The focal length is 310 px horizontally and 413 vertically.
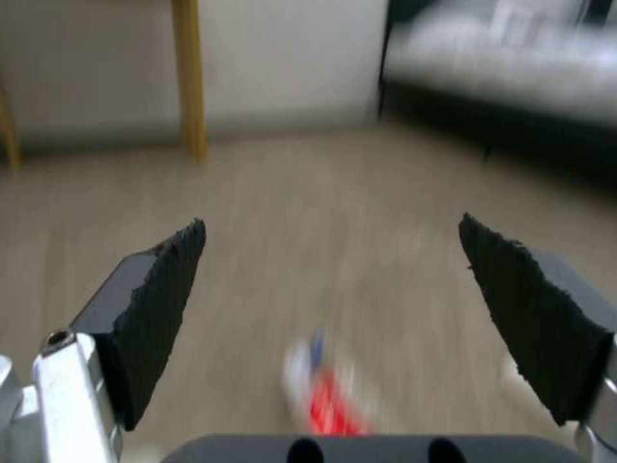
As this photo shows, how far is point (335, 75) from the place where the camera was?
228.4cm

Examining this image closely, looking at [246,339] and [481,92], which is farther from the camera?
[481,92]

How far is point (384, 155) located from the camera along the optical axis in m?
1.83

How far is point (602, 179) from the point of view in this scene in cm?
157.0

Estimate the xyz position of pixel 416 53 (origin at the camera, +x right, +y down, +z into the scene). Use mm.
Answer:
(750, -945, 2219)

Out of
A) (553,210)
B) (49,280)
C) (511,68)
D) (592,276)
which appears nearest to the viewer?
(49,280)

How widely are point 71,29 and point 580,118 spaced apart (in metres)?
2.52

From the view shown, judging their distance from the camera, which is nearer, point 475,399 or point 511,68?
point 475,399

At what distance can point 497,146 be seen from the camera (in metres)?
1.95

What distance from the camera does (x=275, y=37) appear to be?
1969mm

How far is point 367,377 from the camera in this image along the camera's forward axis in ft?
2.24

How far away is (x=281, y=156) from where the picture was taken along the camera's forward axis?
5.590 ft

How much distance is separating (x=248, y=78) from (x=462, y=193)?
1340 millimetres

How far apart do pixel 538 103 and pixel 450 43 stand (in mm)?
609

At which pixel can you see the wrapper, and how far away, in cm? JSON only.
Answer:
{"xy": [330, 402], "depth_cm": 58.1}

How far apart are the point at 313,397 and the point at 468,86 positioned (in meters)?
1.94

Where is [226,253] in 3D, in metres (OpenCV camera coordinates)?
(-0.267, 0.055, 0.985)

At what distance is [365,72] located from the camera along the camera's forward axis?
95.33 inches
